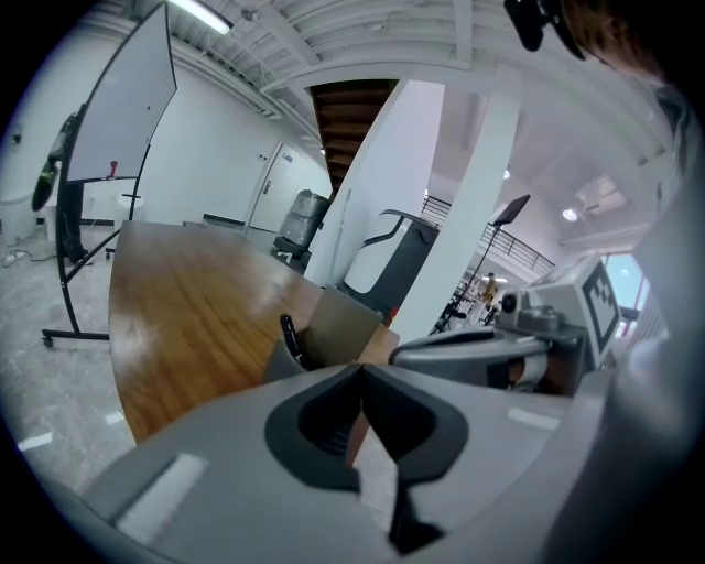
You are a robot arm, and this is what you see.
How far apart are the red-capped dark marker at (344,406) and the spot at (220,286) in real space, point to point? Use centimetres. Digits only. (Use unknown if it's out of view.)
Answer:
unknown
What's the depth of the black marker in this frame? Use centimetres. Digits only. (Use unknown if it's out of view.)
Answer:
18
